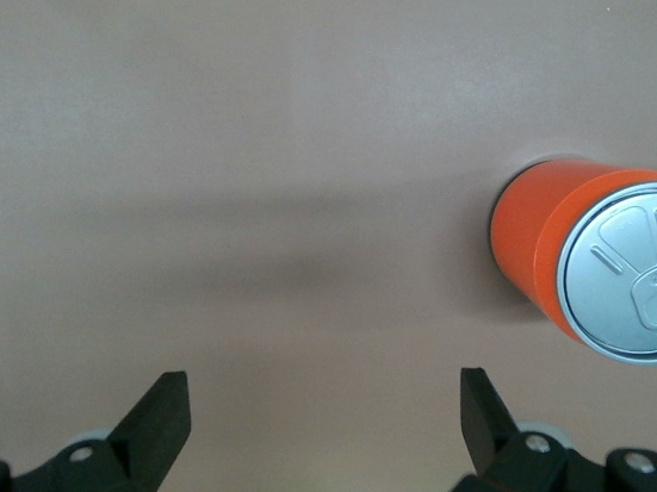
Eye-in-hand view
**How much more forward travel do the fingers need to be level with the orange can?
A: 23.4 centimeters B: 35.1 centimeters**
A

**how much to nudge the hand left or right for the orange can
A: right 24.5 centimeters B: left 24.5 centimeters**
A

